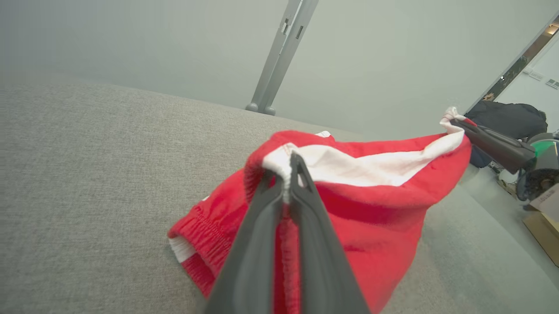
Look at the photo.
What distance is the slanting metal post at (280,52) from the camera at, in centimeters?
That's 61.7 cm.
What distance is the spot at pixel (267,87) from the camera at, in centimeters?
That's 67.8 cm.
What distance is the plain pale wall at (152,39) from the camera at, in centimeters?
That's 49.5 cm.
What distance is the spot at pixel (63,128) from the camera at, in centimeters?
That's 18.6 cm.
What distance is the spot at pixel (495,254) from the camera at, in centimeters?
That's 35.1 cm.
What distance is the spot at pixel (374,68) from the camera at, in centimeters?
That's 74.8 cm.
